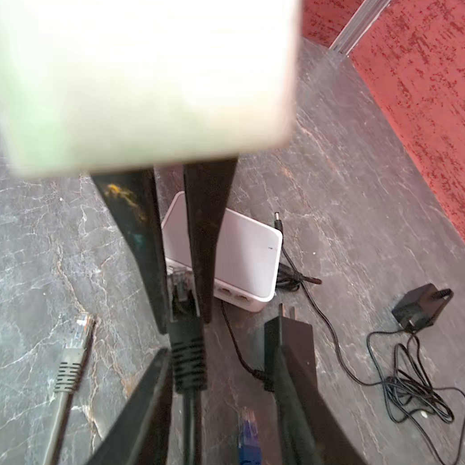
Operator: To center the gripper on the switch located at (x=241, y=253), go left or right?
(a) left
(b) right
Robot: b
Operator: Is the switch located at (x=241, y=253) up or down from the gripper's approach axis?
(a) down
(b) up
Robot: a
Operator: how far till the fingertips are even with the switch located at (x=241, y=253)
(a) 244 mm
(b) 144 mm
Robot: b
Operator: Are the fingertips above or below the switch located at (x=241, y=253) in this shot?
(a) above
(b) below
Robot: b
